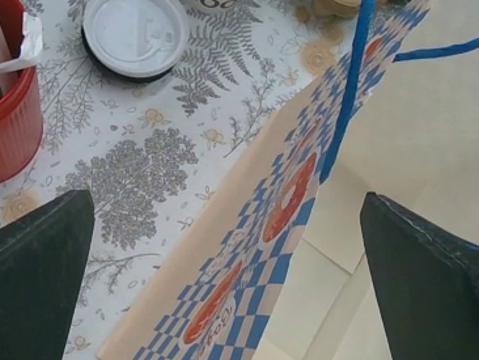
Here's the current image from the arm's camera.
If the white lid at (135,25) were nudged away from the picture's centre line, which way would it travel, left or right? left
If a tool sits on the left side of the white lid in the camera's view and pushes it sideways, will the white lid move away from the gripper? no
